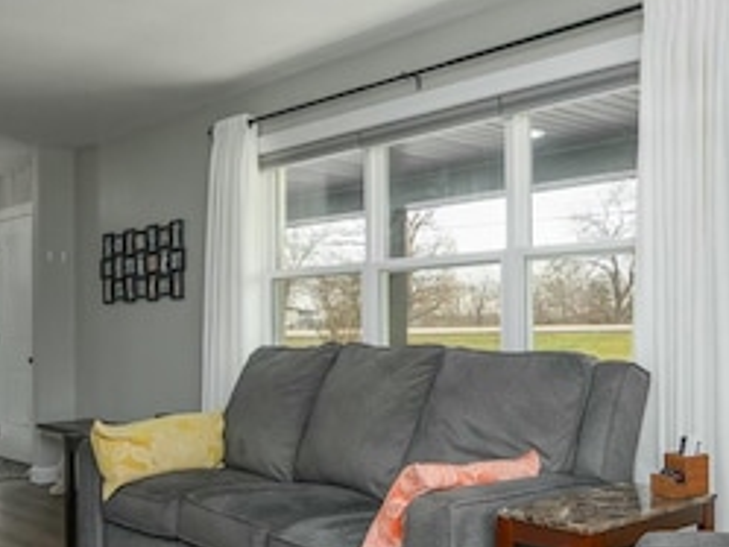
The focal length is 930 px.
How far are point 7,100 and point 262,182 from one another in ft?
5.21

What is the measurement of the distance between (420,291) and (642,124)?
1.41 m

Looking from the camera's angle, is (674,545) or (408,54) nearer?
(674,545)

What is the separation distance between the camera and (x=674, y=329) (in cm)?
297

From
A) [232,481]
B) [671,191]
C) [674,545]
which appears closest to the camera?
[674,545]

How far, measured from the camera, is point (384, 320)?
4.32 metres

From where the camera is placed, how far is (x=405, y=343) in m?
4.25

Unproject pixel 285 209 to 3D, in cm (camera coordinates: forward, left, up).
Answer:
(491, 40, 33)

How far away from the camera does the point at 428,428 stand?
319 centimetres

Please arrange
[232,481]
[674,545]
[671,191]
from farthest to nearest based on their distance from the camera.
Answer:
[232,481], [671,191], [674,545]

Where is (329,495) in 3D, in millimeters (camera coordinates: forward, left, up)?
(3233, 117, -785)

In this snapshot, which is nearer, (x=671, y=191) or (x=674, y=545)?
(x=674, y=545)

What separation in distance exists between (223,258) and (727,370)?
2.82 m

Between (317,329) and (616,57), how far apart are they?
2097 mm

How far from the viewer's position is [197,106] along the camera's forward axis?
546cm

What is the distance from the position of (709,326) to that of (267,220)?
104 inches

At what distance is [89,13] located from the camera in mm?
3925

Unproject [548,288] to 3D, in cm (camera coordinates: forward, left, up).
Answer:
(364, -74, -6)

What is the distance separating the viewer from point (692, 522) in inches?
96.2

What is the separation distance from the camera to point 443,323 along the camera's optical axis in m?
4.06

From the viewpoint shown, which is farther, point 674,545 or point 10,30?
point 10,30

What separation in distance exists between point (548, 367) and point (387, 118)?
1625 mm

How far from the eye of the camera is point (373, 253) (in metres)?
4.34
